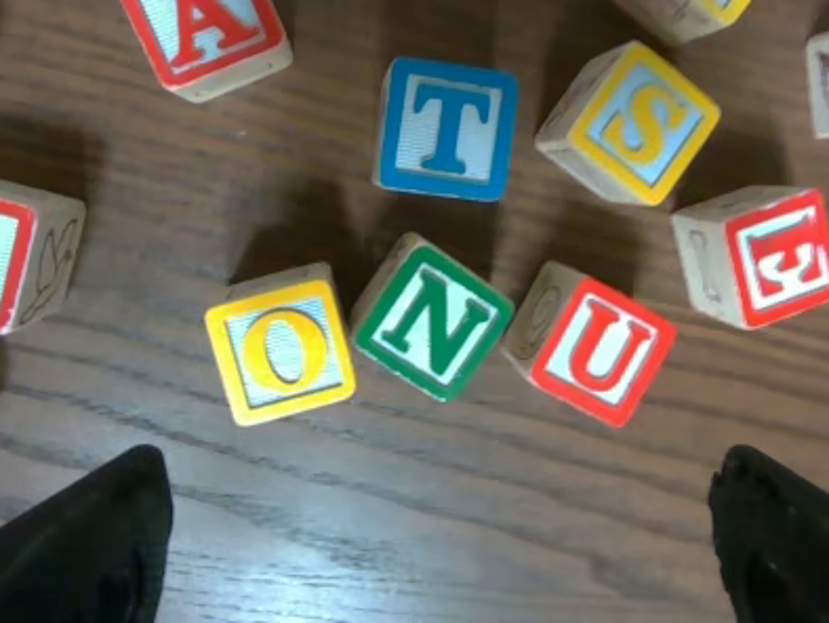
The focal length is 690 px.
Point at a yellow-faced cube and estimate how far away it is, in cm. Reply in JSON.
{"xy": [274, 327], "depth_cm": 15.9}
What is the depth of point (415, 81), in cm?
15.7
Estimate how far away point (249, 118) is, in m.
0.182
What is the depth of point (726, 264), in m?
0.175
